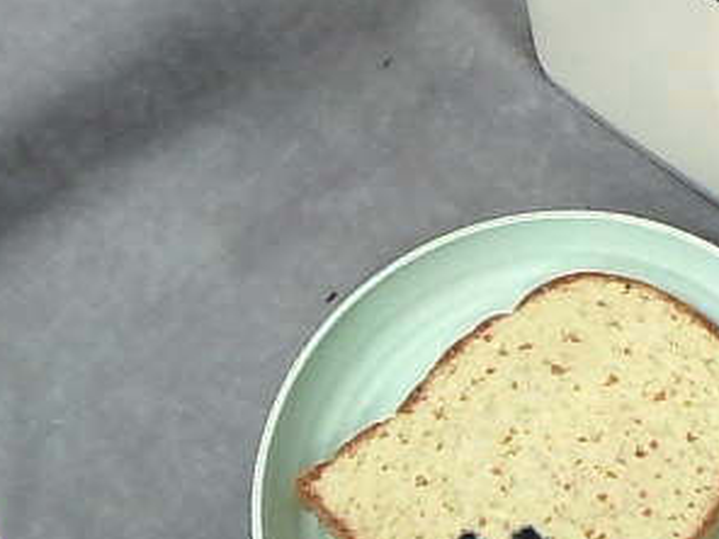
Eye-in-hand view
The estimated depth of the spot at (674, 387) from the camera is 358 mm.
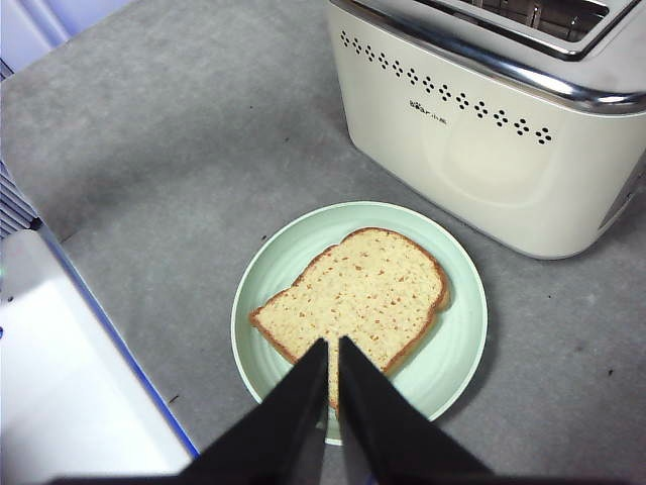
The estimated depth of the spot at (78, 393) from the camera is 396 mm.
